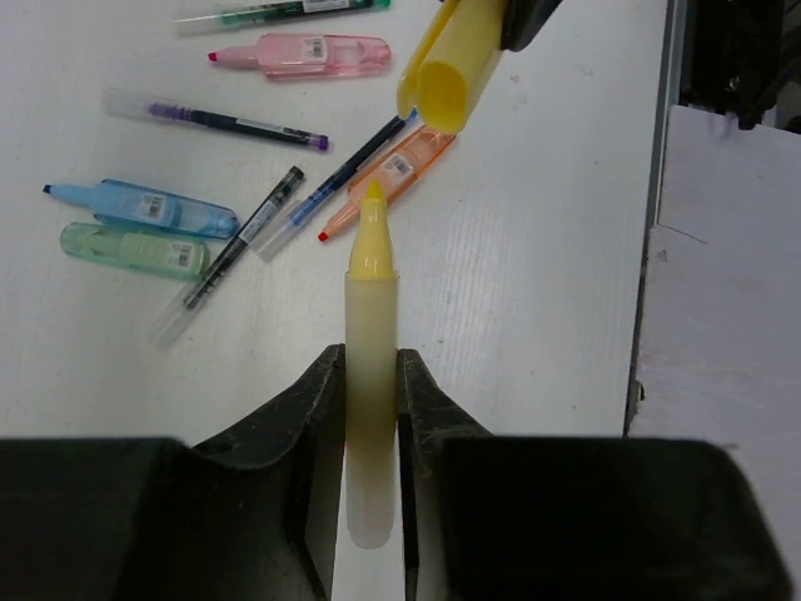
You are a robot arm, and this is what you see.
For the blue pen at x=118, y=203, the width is 23 mm.
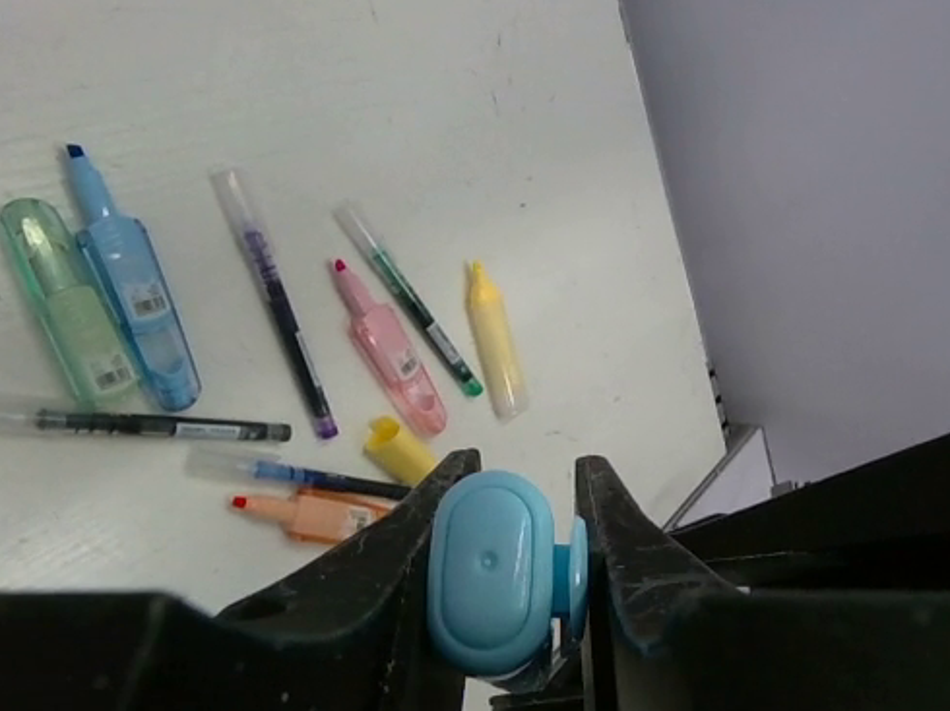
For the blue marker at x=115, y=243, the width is 24 mm.
